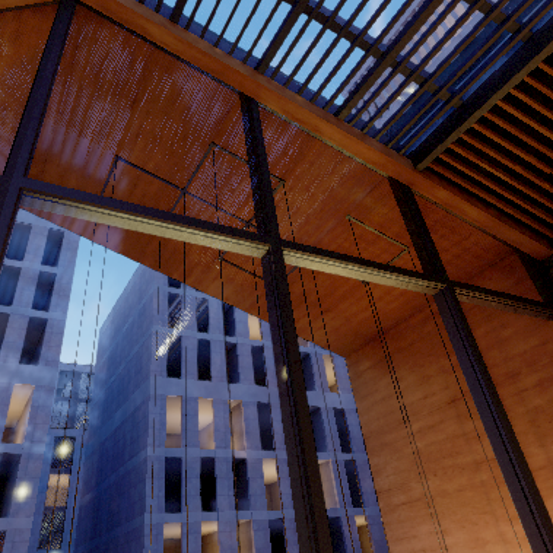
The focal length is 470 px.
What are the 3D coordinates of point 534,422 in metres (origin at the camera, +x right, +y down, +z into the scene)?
(3.01, 1.64, 6.12)

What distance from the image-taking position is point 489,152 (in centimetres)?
516

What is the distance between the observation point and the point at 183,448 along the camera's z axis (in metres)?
27.4

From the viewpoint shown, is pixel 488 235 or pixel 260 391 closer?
pixel 488 235

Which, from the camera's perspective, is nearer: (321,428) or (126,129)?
(126,129)

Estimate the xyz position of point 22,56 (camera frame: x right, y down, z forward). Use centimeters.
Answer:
(-290, -251, 479)

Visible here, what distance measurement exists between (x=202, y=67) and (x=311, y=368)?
105 feet

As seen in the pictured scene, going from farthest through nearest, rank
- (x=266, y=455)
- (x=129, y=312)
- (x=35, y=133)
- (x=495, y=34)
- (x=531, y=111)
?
(x=129, y=312) > (x=266, y=455) > (x=531, y=111) > (x=495, y=34) > (x=35, y=133)

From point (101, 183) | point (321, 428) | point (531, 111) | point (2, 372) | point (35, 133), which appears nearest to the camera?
point (35, 133)

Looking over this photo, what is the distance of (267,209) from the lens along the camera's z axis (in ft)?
13.2

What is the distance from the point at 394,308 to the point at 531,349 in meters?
2.08

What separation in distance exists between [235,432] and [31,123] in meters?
29.6

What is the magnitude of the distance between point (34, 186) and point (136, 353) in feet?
99.9

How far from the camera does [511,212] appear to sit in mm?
5782

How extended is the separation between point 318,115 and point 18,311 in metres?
26.0

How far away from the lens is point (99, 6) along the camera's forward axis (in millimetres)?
4185

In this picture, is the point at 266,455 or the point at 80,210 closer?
the point at 80,210

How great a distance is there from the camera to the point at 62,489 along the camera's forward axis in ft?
169

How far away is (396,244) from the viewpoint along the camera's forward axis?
6717 millimetres

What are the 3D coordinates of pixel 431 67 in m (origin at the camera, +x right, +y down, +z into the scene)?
(7.20, -9.83, 21.12)

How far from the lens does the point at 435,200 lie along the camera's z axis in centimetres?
564

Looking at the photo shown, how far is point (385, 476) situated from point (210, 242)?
5847mm

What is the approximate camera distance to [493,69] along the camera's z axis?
15.4 feet
